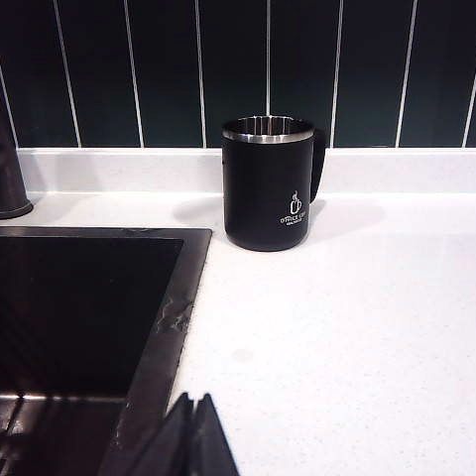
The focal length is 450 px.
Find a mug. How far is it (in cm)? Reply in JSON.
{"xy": [273, 154], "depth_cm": 37.5}
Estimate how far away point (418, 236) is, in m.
0.449
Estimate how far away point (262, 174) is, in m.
0.384
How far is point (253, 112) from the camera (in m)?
0.531
